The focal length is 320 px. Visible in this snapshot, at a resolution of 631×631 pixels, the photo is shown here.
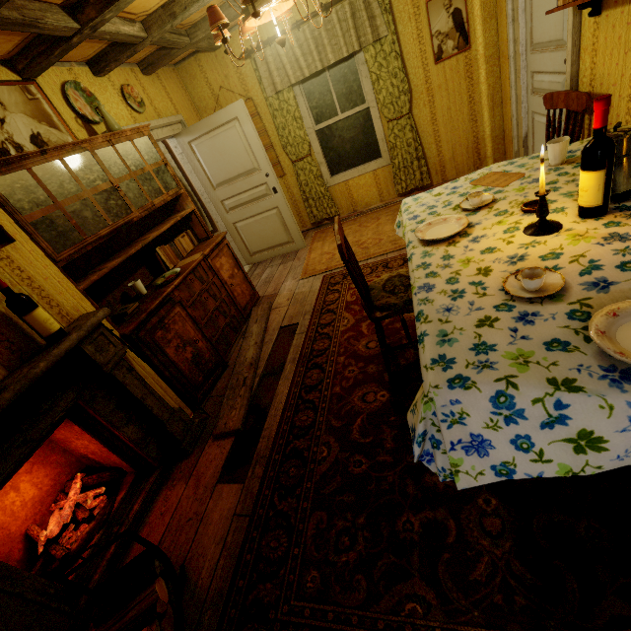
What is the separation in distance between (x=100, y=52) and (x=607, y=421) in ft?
15.4

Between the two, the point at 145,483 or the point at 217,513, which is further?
the point at 145,483

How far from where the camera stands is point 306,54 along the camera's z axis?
4074 millimetres

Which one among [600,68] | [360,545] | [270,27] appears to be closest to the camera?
[360,545]

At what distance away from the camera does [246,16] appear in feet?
7.75

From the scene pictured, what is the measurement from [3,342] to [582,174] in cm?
296

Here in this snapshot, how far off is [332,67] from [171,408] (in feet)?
15.5

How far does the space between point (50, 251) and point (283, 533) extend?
2.31 metres

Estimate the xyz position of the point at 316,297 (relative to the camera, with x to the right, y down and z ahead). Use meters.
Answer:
(0.02, -0.21, 3.63)

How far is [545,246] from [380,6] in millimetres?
4084

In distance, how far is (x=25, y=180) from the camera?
2.05 m

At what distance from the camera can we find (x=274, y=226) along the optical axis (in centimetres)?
487

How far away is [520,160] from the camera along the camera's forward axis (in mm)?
2266

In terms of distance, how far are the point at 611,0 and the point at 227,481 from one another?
3.86m

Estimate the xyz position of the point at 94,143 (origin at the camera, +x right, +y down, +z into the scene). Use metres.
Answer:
(-1.82, -1.41, 2.59)

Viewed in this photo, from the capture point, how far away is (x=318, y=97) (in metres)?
4.56

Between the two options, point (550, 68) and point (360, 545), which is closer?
point (360, 545)

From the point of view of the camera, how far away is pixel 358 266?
2162 millimetres

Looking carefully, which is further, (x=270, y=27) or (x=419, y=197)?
(x=270, y=27)

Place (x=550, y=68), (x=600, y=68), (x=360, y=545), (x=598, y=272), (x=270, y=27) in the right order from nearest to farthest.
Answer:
(x=598, y=272) < (x=360, y=545) < (x=600, y=68) < (x=550, y=68) < (x=270, y=27)

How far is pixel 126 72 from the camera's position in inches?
145

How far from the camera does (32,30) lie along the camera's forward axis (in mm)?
2094

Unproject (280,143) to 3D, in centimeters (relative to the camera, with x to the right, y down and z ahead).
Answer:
(-55, -269, 494)
